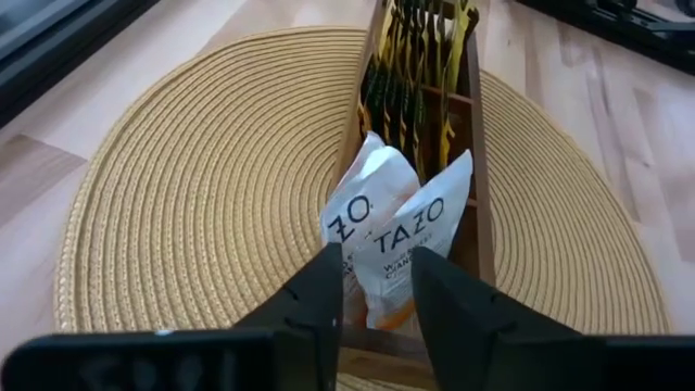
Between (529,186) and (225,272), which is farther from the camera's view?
(529,186)

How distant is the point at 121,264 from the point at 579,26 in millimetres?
523

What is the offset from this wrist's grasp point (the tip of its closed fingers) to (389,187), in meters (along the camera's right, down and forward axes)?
(0.004, -0.023, 0.020)

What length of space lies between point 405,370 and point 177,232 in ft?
0.431

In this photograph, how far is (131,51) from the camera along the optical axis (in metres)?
0.238

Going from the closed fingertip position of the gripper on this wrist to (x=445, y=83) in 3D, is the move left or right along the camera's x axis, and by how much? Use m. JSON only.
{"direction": "right", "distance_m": 0.046}

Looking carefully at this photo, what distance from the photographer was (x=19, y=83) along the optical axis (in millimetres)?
193

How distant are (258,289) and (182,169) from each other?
0.082 meters

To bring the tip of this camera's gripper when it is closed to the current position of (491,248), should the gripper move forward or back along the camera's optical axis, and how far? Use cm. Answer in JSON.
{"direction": "forward", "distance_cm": 5.4}

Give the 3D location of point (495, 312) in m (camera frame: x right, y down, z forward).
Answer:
(0.027, 0.021, 0.066)

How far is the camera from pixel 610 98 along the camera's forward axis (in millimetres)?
360

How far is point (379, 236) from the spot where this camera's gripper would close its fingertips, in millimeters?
16

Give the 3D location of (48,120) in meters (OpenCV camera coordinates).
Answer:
(-0.172, -0.045, 0.198)

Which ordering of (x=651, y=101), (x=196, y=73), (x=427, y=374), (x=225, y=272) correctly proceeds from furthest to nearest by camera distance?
1. (x=651, y=101)
2. (x=196, y=73)
3. (x=225, y=272)
4. (x=427, y=374)

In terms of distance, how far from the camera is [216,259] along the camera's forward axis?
0.593 ft

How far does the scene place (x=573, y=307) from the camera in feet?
0.717

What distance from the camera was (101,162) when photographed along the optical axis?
0.622 ft

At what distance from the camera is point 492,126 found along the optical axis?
0.288m

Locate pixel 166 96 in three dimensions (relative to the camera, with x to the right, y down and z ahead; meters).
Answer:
(-0.118, -0.066, 0.224)

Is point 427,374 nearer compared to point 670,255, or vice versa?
point 427,374

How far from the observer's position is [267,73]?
0.839 ft

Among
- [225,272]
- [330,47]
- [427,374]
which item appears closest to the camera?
[427,374]

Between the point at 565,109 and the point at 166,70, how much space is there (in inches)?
13.42

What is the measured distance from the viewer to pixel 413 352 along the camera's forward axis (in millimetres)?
118

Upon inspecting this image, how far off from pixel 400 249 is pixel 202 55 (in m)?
0.208

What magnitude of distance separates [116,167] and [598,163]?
14.17 inches

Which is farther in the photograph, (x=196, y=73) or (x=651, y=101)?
(x=651, y=101)
